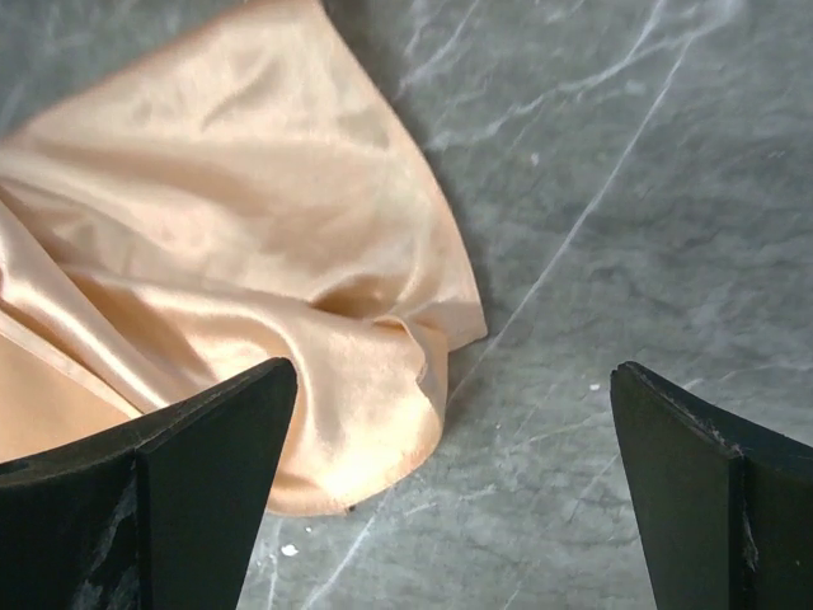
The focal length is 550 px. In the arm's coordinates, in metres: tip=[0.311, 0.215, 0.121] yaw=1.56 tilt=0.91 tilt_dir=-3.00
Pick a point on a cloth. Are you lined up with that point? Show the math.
Cloth: pixel (200, 228)
Where the gripper would land if lowered vertically: (506, 347)
Gap right in the image ≈ -0.156 m
Gap up in the image ≈ 0.058 m
Image right, in the arm's axes = (cos(yaw), sin(yaw)) = (cos(1.56), sin(1.56)) = (0.011, 1.000)
Image up, in the arm's axes = (-sin(yaw), cos(yaw)) = (-1.000, 0.011)
Move = gap right × image right + gap up × image up = -0.156 × (0.011, 1.000) + 0.058 × (-1.000, 0.011) = (-0.060, -0.155) m
Goal = tip + move = (0.311, 0.215) + (-0.060, -0.155) = (0.251, 0.060) m
Distance to move = √((-0.060)² + (-0.155)²) = 0.166 m
Lined up (within 0.02 m)? 0.166 ≥ 0.02, so no
